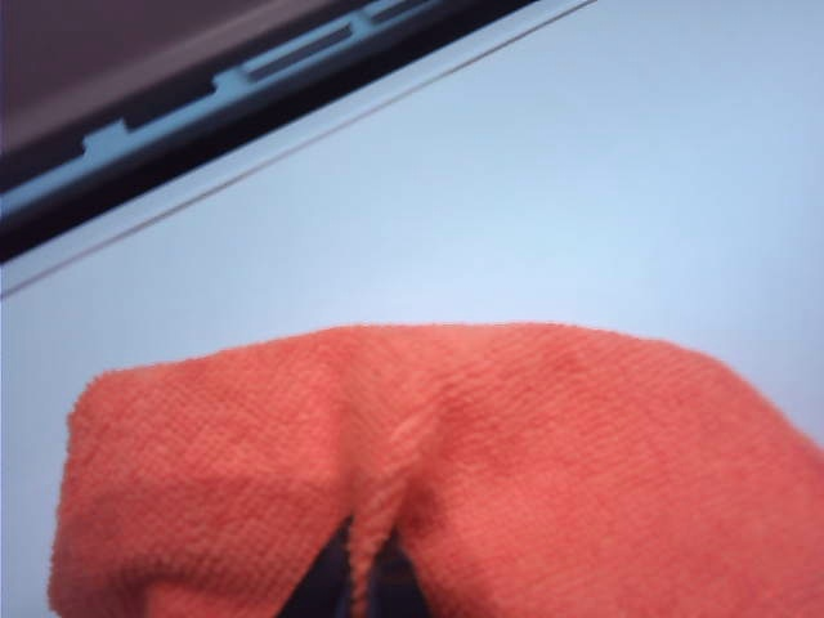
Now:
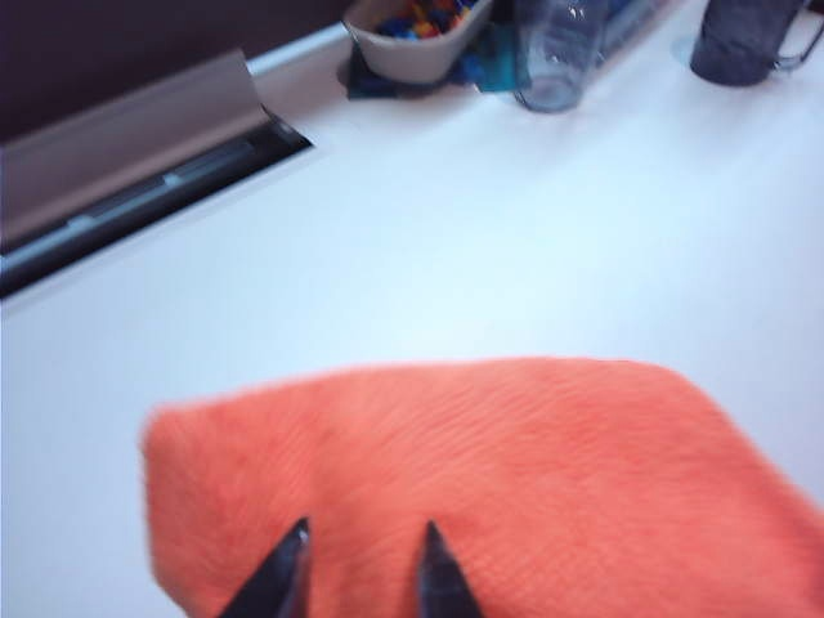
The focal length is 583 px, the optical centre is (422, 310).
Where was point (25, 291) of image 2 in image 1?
[157, 185]
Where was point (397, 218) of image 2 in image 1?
out of view
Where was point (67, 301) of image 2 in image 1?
[238, 214]
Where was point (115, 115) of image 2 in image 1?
out of view
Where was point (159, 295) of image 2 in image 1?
[422, 216]
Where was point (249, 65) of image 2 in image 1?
out of view
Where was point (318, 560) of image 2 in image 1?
moved
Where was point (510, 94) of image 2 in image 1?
out of view
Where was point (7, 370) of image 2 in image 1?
[120, 356]
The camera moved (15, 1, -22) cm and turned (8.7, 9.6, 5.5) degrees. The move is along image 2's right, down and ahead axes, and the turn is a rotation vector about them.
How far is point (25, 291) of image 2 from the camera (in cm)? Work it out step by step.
Match in image 1: (157, 185)
Lens distortion: small
With the camera's turn undone = (157, 185) rotated by (-8.7, -9.6, -5.5) degrees = (27, 300)
Shift in y = 300 - 291 = 9 px, too small to triangulate
Depth by eye ≈ 41.4 cm
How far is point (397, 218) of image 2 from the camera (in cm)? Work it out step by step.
Match in image 1: out of view, so can't triangulate
Depth by eye ≈ 44.8 cm
